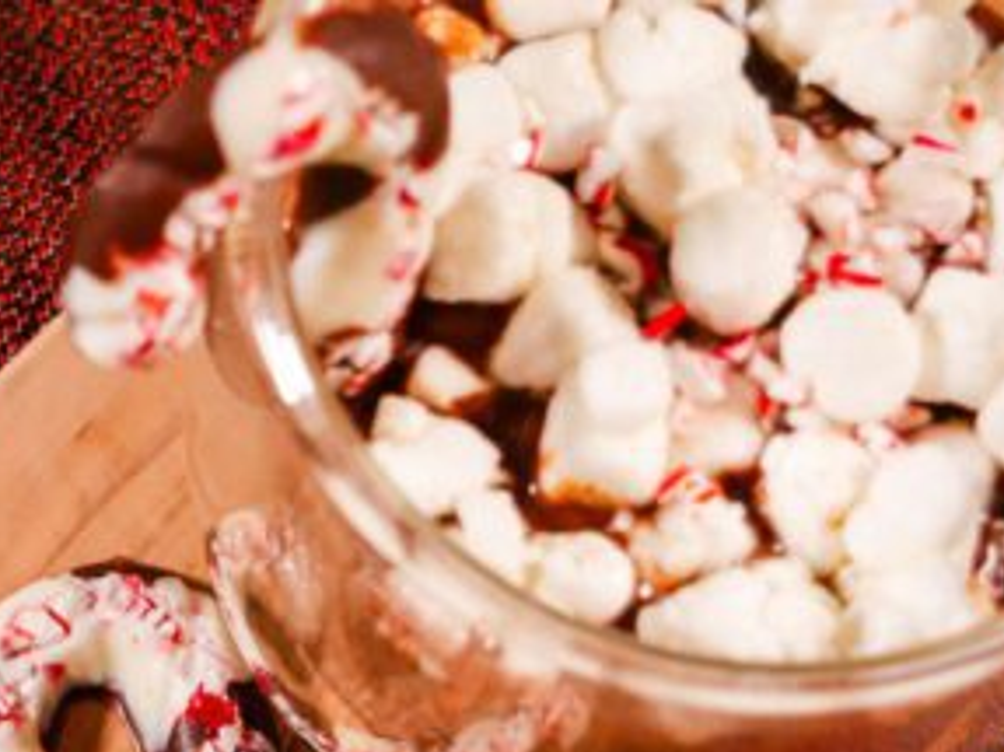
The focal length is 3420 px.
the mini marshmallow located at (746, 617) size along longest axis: 0.016 m
